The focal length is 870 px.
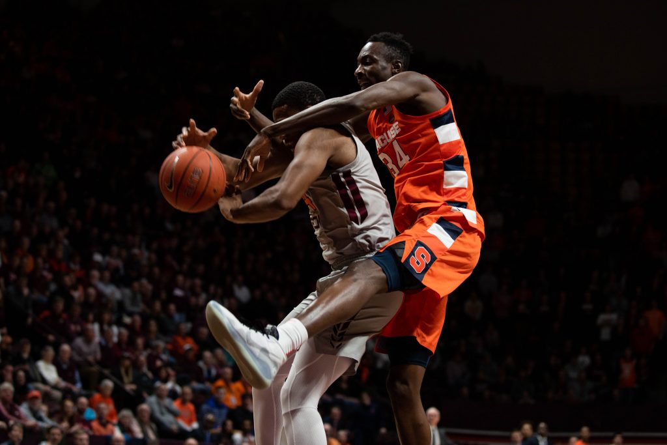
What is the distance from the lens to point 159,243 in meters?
13.9

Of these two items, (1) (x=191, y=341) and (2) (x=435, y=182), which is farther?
(1) (x=191, y=341)

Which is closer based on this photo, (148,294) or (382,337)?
(382,337)

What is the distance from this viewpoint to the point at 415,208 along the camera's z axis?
431 cm

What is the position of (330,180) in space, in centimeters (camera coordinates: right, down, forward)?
(-1, -20, 426)

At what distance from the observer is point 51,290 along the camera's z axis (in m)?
11.3

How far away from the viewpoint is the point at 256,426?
4320 millimetres

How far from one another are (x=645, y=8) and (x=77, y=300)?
45.0ft

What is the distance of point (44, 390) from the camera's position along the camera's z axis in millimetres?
9930

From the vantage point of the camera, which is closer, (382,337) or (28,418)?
(382,337)

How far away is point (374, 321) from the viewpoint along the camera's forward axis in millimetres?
4172

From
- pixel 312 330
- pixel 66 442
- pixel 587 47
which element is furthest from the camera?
pixel 587 47

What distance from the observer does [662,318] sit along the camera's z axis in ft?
47.8

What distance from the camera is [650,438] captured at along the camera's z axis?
12.7m

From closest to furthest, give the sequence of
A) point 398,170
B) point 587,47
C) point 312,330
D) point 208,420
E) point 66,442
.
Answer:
point 312,330, point 398,170, point 66,442, point 208,420, point 587,47

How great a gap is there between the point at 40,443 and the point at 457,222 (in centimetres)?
651

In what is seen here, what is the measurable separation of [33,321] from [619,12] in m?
14.0

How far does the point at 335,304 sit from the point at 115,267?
9.24 meters

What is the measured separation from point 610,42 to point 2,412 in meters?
14.8

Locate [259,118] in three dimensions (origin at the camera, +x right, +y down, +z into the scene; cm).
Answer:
(-42, -59, 496)

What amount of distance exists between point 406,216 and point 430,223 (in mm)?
270

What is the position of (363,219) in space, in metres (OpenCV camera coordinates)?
(0.15, -0.02, 4.27)

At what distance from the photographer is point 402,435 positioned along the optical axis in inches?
170
